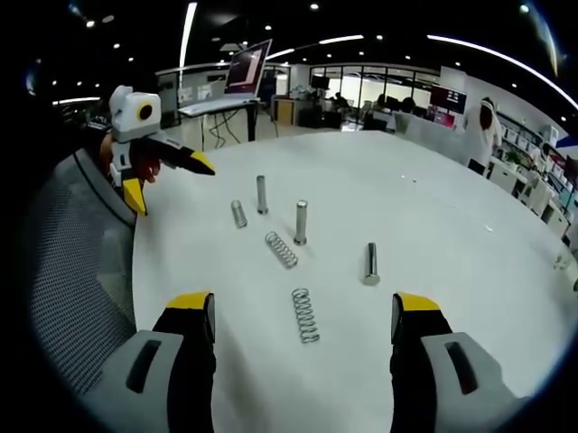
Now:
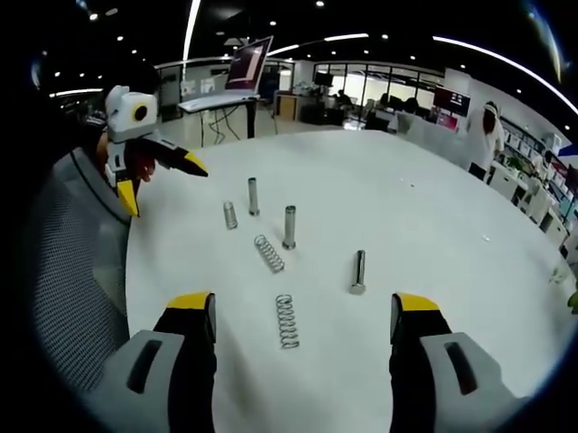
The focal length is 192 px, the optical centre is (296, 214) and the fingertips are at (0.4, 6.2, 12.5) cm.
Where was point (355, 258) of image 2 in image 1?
[367, 250]
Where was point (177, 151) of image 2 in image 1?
[183, 150]
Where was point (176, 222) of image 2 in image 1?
[183, 222]
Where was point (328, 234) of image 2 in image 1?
[337, 229]
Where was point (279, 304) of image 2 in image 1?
[296, 298]
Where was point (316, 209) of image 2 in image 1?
[323, 206]
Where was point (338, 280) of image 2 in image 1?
[351, 272]
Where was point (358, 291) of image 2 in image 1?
[372, 282]
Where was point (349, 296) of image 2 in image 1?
[363, 287]
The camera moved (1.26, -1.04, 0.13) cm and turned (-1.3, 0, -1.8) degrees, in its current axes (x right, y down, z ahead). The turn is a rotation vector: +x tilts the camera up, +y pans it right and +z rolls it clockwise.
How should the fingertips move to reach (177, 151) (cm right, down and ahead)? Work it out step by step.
In image 1: (183, 150)
Lens distortion: too large to triangulate
Depth by eye ≈ 22.4 cm
Right of the camera ≈ -16.9 cm
Down from the camera ≈ -9.1 cm
Offset = (right, down, depth) − fingertips = (-16.9, -9.1, 22.4) − (0.4, 6.2, 12.5) = (-17.3, -15.3, 9.9) cm
Would the fingertips close on that exact spot? no
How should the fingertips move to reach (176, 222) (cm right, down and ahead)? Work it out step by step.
In image 1: (183, 222)
Lens distortion: too large to triangulate
Depth by eye ≈ 25.7 cm
Right of the camera ≈ -18.7 cm
Down from the camera ≈ 1.2 cm
Offset = (right, down, depth) − fingertips = (-18.7, 1.2, 25.7) − (0.4, 6.2, 12.5) = (-19.1, -5.0, 13.2) cm
Would the fingertips close on that exact spot? no
